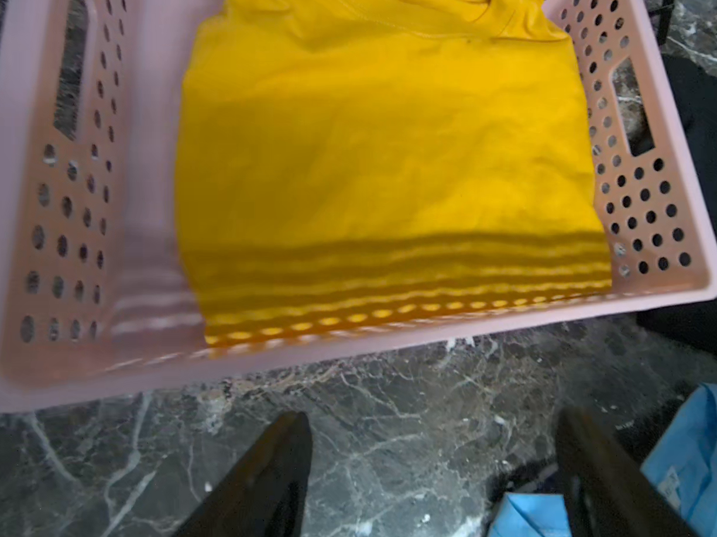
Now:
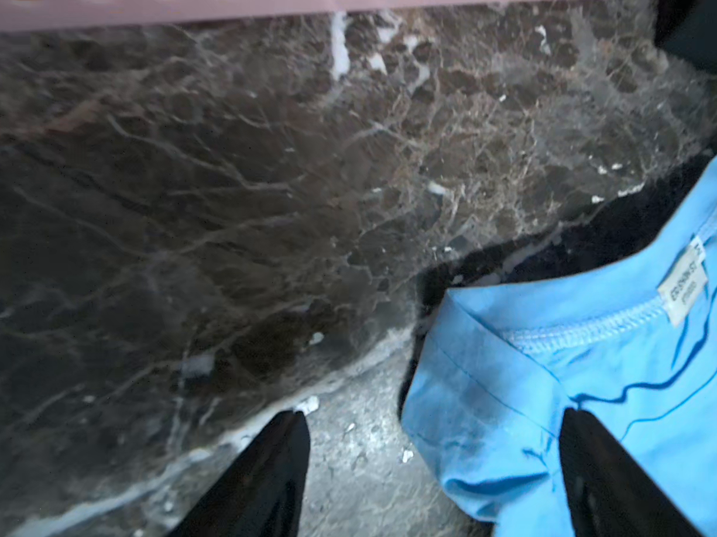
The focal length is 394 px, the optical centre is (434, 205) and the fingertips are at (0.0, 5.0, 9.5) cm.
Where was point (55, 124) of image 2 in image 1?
[318, 378]
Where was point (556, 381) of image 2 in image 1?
out of view
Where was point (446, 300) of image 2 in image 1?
[504, 500]
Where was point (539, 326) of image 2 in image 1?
[562, 527]
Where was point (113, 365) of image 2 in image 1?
[323, 523]
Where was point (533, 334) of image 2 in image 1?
[559, 533]
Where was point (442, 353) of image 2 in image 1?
out of view
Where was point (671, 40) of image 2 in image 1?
[649, 319]
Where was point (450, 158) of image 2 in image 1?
[508, 400]
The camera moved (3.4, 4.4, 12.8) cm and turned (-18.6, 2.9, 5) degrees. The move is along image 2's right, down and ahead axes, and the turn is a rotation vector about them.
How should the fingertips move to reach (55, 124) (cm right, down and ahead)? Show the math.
In image 1: (318, 378)
Lens distortion: small
With the camera's turn undone = (318, 378) rotated by (18.6, -2.9, -5) degrees = (316, 251)
Parallax in x = 316 - 55 = 261 px
Pixels from centre = 316 - 434 = -118 px
Depth = (focal length · move right - pixels from centre · move ahead) / parallax = (394 · 3.4 - (-118) · 12.8) / 261 = (1339.6 - (-1510.4)) / 261 = 2850 / 261 = 10.9 cm
Right of the camera = (x - centre x) · depth / focal length = (55 - 434) · 10.9 / 394 = -10.5 cm
Down from the camera = (y - centre y) · depth / focal length = (124 - 205) · 10.9 / 394 = -2.2 cm
From the fingertips = (right, down, depth) - fingertips = (-10.5, -2.2, 10.9) - (0.0, 5.0, 9.5) = (-10.5, -7.2, 1.4) cm
Would the fingertips close on that exact spot? no
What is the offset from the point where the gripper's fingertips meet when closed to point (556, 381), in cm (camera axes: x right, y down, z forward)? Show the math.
In image 1: out of view, so can't triangulate
Estimated depth ≈ 13.6 cm
Right of the camera ≈ 4.2 cm
Down from the camera ≈ 5.7 cm
From the fingertips = (right, down, depth) - fingertips = (4.2, 5.7, 13.6) - (0.0, 5.0, 9.5) = (4.2, 0.7, 4.1) cm
Would the fingertips close on that exact spot? no
